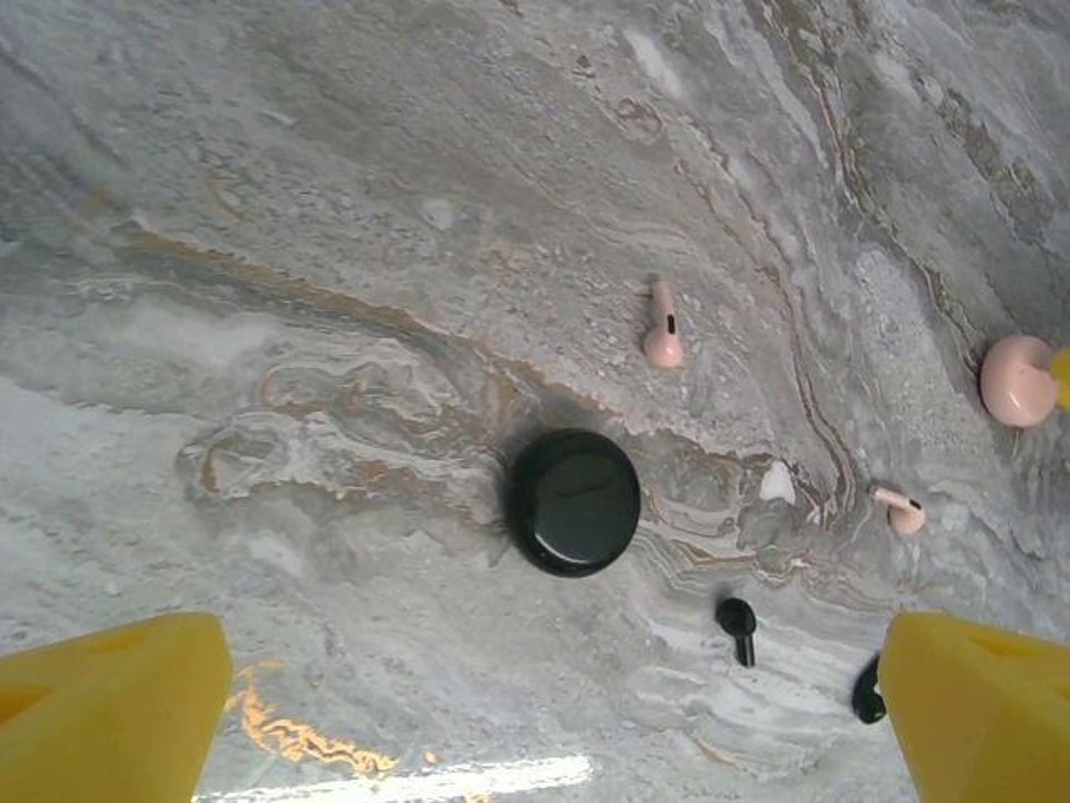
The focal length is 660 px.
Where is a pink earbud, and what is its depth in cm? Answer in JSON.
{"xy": [905, 517], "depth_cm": 31.3}
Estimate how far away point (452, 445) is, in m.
0.214
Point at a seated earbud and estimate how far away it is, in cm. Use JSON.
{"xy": [738, 619], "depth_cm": 25.9}
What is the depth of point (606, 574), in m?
0.240
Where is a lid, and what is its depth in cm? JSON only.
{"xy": [574, 484], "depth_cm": 21.1}
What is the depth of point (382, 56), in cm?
20.6
